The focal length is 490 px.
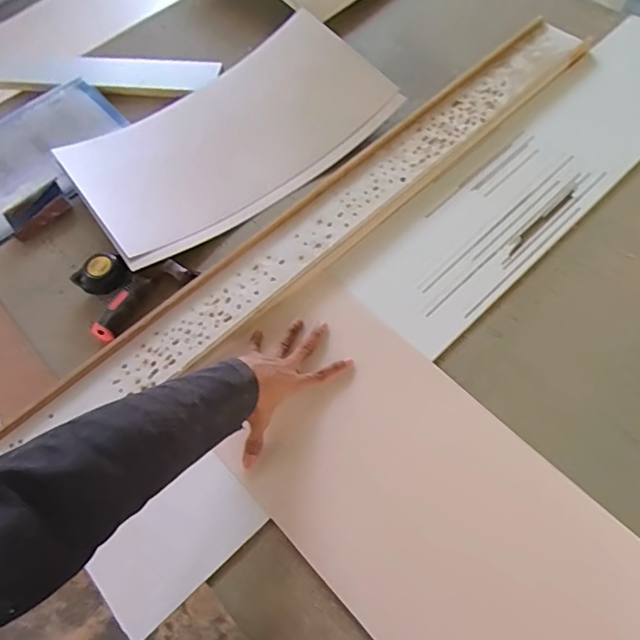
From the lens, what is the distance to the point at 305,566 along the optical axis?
1.846ft

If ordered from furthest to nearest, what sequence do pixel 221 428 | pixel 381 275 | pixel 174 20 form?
pixel 174 20, pixel 381 275, pixel 221 428

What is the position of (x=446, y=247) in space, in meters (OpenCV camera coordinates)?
(0.192, -0.110, 0.740)

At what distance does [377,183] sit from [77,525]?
63.6 cm

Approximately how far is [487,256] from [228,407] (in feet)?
1.475

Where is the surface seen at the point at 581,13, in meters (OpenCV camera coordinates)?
(0.511, -0.600, 0.957)

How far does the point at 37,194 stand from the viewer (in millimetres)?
835

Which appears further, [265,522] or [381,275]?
[381,275]

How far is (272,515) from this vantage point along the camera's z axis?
61.8 cm

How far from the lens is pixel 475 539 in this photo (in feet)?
2.041

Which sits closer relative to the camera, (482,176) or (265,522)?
(265,522)

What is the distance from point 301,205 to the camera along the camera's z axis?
78.7cm

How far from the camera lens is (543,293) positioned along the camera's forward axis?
2.284 feet

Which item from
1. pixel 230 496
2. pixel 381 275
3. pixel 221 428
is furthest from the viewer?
pixel 381 275

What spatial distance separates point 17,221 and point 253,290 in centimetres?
42.8

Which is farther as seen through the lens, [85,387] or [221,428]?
[85,387]

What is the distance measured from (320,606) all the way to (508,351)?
40.3 cm

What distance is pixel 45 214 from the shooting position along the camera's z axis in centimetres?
81.3

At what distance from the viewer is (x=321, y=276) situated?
720 millimetres

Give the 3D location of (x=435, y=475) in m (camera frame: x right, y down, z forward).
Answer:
(0.157, 0.210, 0.650)

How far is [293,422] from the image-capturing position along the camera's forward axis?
2.063ft

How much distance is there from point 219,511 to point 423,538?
271 millimetres

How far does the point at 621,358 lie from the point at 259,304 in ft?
1.641
